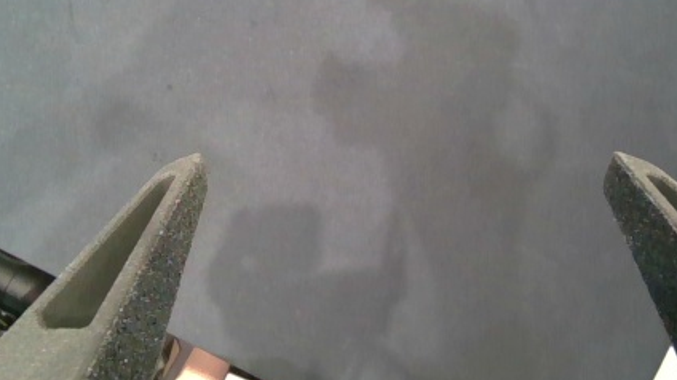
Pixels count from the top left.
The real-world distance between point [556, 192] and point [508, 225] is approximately 4 centimeters.
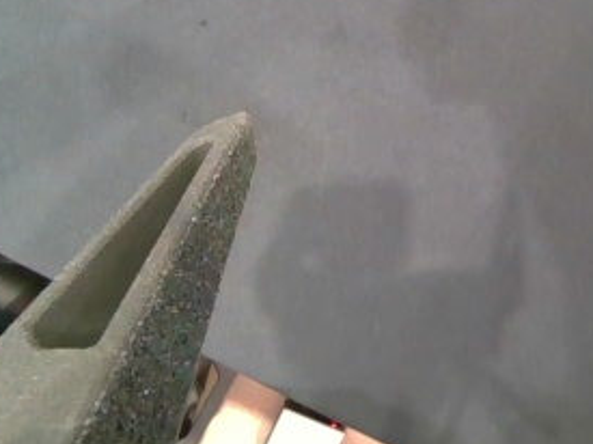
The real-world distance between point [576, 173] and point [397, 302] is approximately 11 centimeters.
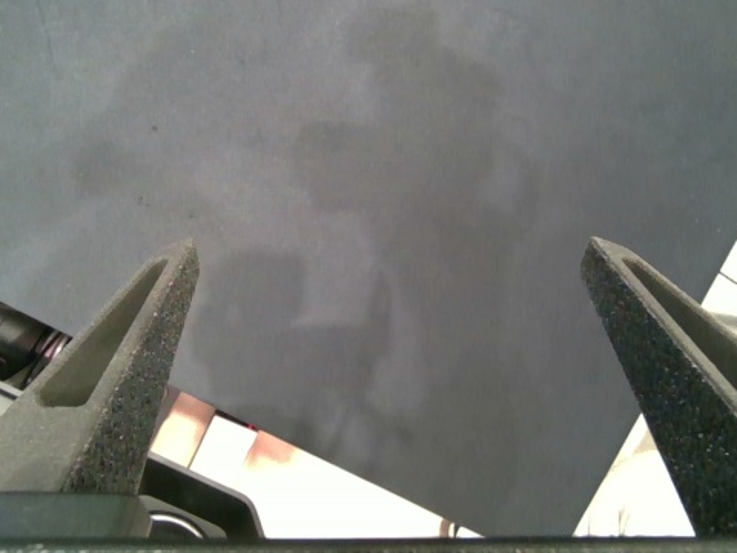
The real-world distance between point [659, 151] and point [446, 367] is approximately 23 centimeters.
